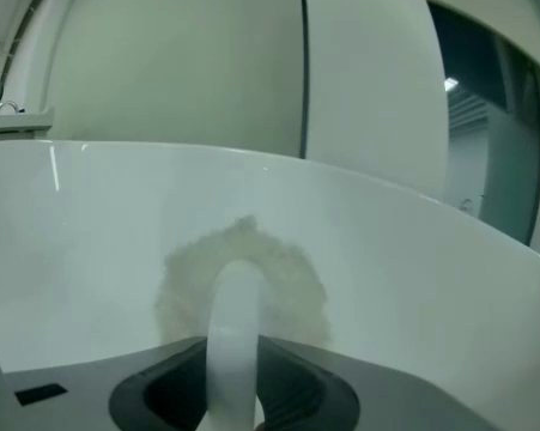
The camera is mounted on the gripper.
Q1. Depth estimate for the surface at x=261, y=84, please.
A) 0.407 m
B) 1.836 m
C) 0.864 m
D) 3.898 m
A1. A

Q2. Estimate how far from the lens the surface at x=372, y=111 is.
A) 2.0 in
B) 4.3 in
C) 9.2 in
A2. C

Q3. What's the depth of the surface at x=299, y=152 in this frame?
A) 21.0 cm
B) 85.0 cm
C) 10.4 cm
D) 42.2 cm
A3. D

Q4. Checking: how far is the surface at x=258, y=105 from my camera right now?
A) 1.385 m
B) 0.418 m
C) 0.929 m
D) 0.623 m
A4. B

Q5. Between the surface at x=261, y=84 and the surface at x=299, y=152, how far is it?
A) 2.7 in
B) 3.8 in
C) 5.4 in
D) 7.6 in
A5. D

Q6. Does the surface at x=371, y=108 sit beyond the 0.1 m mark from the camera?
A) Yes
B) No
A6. A

